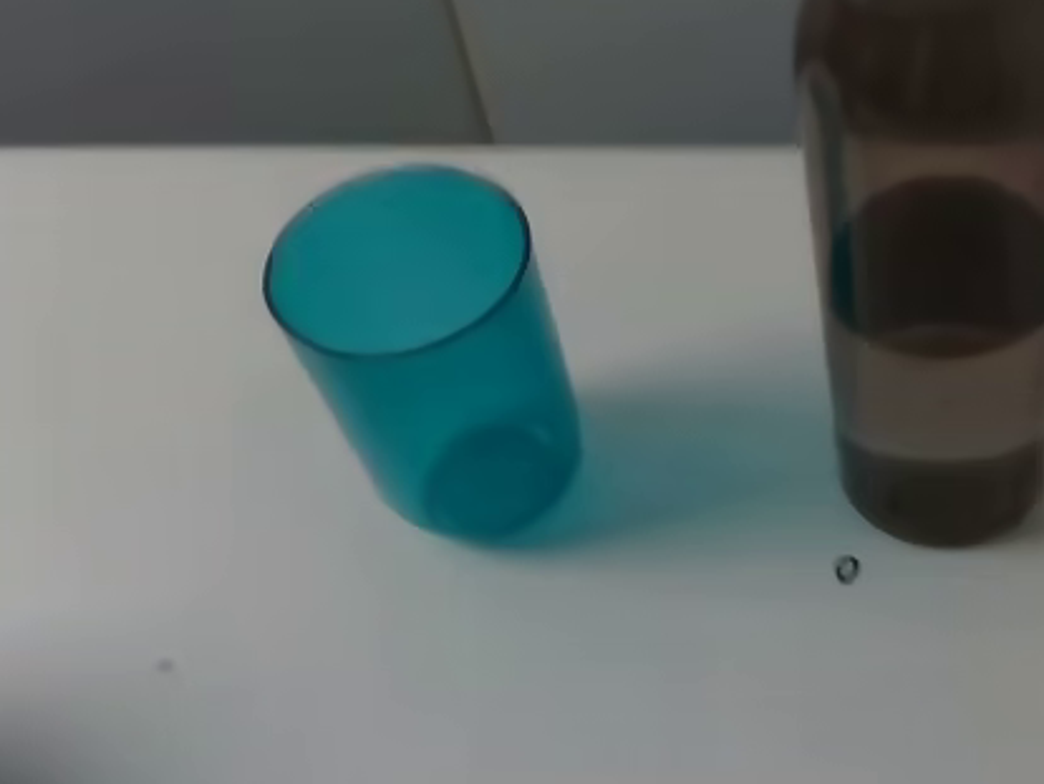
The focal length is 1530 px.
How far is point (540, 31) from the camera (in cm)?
66.8
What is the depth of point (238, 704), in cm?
44.0
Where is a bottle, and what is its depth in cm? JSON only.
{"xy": [949, 76], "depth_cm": 29.8}
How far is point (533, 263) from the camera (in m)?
0.41
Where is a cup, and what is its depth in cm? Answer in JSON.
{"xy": [404, 293], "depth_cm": 43.7}
